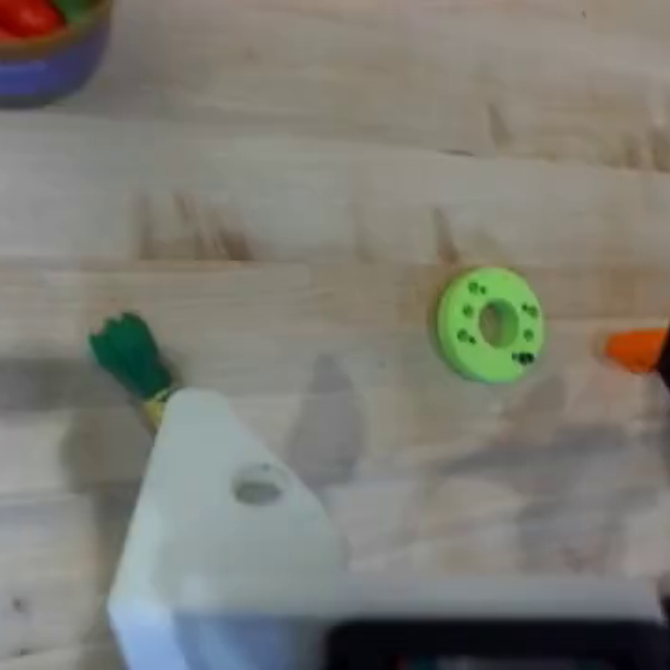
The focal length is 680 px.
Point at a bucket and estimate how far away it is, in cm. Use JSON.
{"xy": [23, 73], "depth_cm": 36.4}
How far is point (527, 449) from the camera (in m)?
0.548
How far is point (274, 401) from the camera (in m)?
0.461
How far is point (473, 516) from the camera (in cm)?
51.6
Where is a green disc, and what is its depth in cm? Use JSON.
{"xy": [490, 326], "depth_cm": 53.4}
